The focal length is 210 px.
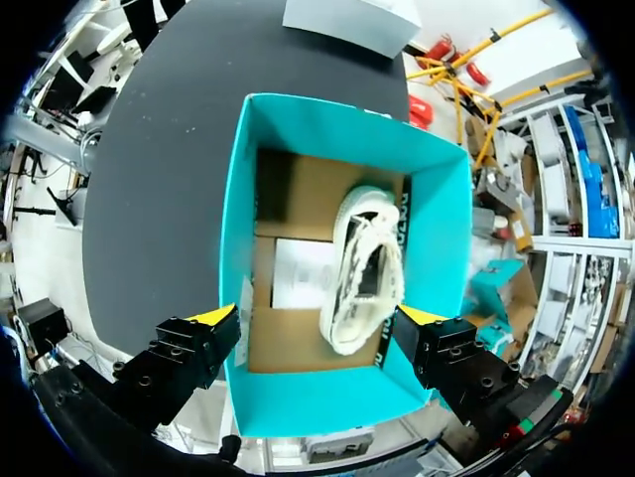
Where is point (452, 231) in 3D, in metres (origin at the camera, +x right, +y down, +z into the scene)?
(0.188, -0.007, 0.251)

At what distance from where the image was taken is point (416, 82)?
1243mm

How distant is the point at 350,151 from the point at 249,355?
374 mm

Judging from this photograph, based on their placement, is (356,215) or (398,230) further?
(398,230)

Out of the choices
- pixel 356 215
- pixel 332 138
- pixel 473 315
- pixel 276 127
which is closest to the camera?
pixel 276 127

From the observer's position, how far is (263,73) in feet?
1.01

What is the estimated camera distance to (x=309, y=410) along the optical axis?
0.23 m

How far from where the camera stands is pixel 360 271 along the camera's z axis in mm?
244

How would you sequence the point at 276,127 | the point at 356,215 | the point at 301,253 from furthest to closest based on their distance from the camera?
1. the point at 301,253
2. the point at 356,215
3. the point at 276,127

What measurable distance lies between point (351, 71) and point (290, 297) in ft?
1.54

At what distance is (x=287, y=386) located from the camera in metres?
0.29

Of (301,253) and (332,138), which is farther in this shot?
(301,253)

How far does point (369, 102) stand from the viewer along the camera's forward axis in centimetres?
35.6

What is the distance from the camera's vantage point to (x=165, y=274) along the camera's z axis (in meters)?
0.28

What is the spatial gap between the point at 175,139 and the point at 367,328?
0.46m

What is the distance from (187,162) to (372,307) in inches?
15.00

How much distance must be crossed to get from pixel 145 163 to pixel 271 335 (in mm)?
380

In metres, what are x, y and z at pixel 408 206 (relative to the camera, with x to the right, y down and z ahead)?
(0.158, -0.052, 0.344)

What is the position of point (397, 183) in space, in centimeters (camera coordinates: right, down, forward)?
(14.5, -9.7, 36.0)

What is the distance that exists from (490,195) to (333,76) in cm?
131.3

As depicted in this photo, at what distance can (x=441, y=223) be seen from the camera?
0.27 meters

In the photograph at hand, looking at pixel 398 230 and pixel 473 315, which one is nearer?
pixel 398 230

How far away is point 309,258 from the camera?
1.097 feet
